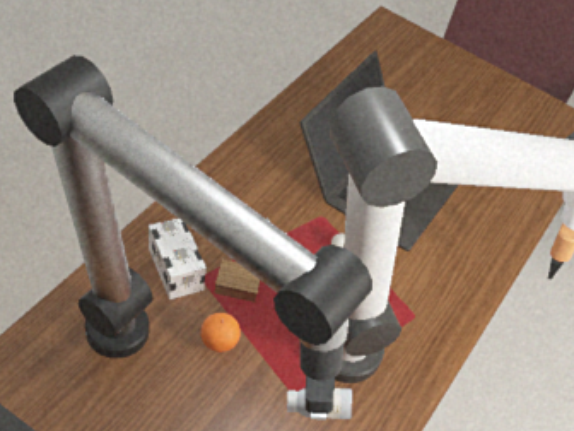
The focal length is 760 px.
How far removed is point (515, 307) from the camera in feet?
8.705

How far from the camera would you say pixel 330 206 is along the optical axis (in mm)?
1660

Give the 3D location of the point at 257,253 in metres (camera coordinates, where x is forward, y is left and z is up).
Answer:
(0.922, 0.036, -0.047)

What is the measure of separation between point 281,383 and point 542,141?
2.017 ft

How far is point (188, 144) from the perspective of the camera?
2926mm

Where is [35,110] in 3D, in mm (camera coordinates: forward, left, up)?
(990, 322, 134)

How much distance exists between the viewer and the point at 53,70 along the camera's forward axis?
1.001 metres

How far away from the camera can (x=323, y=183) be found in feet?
5.382

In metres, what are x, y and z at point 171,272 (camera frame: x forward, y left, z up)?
(1.395, 0.212, -0.106)

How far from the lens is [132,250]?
59.36 inches

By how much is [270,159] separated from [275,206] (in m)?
0.137

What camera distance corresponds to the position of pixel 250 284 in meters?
1.457

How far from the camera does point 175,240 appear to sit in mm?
1445

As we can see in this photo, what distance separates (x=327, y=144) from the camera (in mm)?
1634
